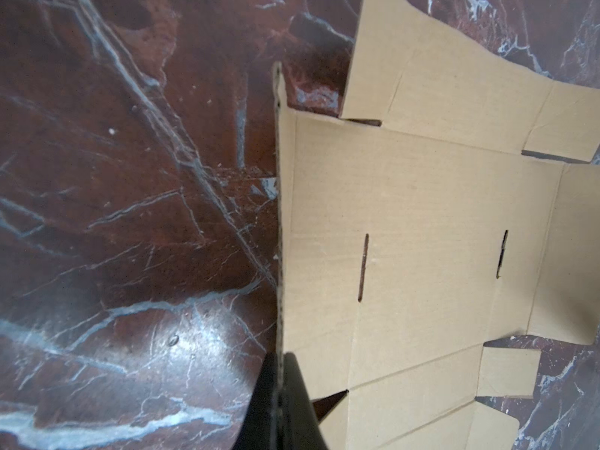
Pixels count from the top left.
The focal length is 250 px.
<question>How far is the tabletop @ x=78, y=233 from me, looking through this camera? Reply in plain English.</question>
<answer>Looking through the camera, the tabletop @ x=78, y=233 is about 8.7cm away.</answer>
<question>Range to the spot at pixel x=314, y=159? Reply in plain English.</question>
<answer>Relative to the camera, the spot at pixel x=314, y=159 sits at a depth of 12.6cm.</answer>
<question>Tell me if the box @ x=429, y=233 is nearer to the camera than 8cm.</question>
<answer>no</answer>
<question>Taking 30cm as the threshold, is the spot at pixel x=458, y=100 beyond it from the camera?</question>
<answer>no</answer>
